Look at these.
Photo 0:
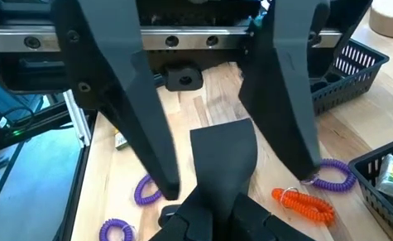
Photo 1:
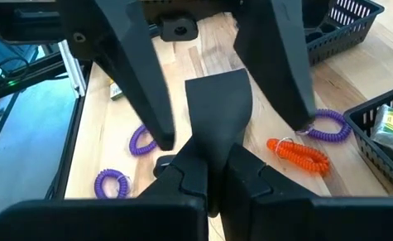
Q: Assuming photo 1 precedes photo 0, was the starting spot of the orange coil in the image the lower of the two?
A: No
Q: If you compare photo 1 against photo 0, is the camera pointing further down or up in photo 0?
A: Up
